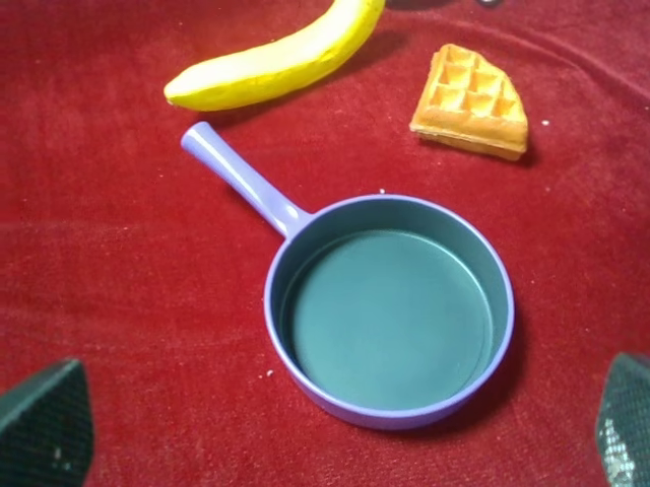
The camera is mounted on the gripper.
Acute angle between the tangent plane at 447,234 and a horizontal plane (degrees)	85°
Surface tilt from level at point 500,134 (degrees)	69°
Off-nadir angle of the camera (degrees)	32°
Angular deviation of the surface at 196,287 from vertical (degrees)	90°
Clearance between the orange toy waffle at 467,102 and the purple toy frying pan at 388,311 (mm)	72 mm
